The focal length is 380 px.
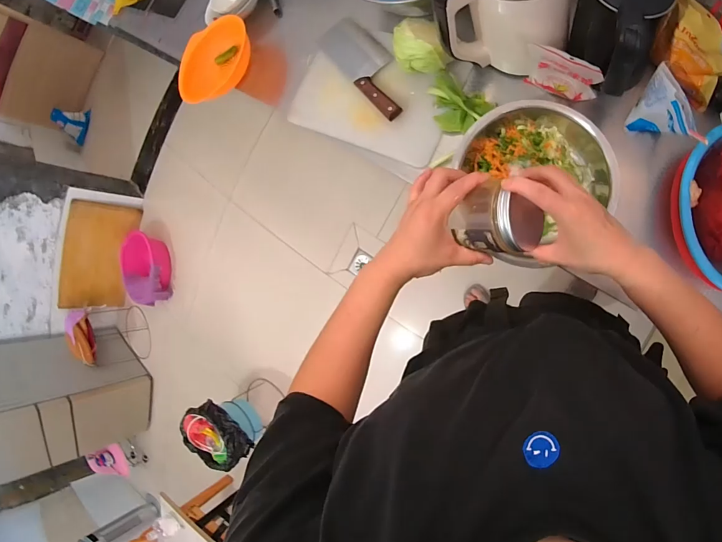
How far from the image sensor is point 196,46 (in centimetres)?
82.3

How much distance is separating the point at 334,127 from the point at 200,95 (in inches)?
16.42

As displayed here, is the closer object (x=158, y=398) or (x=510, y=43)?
(x=510, y=43)

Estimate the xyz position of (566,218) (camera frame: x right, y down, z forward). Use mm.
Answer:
(198, -50, 332)

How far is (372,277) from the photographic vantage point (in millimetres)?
411

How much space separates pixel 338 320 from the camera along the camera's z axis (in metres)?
0.42

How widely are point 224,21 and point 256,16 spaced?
0.09 metres

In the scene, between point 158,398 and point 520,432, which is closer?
point 520,432

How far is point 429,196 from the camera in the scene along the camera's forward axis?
0.41 metres

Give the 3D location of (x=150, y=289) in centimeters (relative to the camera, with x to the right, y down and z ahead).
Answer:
(-129.8, 13.5, 206.3)

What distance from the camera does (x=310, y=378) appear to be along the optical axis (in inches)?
16.21

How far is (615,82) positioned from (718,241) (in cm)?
28.1

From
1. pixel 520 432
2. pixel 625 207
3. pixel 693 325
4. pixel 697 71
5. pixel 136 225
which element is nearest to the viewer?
pixel 520 432

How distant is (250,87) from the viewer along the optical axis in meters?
0.85

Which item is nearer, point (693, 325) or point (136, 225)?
point (693, 325)

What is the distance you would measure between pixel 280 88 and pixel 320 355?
2.135ft

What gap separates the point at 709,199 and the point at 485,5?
449 millimetres

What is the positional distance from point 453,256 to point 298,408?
0.796ft

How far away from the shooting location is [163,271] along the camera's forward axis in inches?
78.53

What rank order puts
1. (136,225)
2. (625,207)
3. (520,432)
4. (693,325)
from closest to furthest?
(520,432) < (693,325) < (625,207) < (136,225)

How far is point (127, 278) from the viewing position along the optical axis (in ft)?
6.96

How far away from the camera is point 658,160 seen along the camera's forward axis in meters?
0.55

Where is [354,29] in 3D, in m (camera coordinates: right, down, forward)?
(-0.051, -0.541, 0.755)
